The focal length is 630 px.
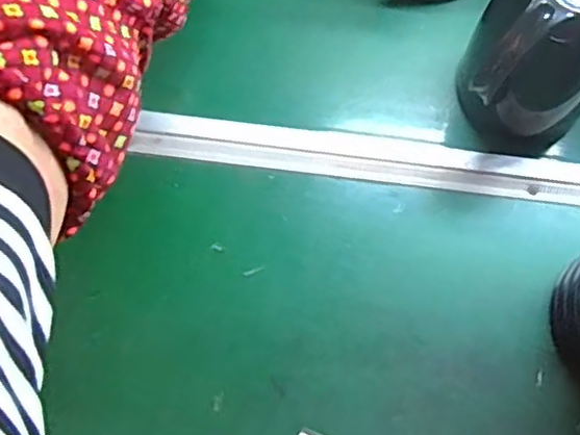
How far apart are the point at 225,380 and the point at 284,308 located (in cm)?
7.0

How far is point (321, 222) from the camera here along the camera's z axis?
57.5cm

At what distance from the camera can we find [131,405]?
549 millimetres

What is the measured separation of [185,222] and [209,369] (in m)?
0.124

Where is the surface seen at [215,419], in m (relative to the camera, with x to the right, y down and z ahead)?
(-0.052, 0.152, 0.543)

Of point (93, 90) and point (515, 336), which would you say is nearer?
point (93, 90)

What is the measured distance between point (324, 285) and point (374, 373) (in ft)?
0.271

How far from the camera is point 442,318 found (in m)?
0.553

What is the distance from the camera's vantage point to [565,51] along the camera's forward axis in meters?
0.459

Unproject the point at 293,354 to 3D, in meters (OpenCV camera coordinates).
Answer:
(0.007, 0.108, 0.553)

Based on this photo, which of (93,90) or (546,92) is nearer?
(93,90)

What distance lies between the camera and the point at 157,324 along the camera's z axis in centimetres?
56.6

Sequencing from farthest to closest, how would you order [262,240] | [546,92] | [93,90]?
[262,240], [546,92], [93,90]

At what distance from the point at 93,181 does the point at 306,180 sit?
27.1 cm

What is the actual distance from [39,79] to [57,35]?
0.076 feet

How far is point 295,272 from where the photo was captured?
1.860 ft

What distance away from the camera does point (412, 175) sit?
23.31 inches

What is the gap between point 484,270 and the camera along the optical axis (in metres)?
0.558

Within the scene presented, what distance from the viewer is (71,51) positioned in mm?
329

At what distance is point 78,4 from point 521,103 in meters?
0.374

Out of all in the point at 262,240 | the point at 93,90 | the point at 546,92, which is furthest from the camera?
the point at 262,240

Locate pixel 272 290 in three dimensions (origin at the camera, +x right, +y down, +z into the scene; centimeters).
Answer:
(-1.1, 5.8, 56.5)
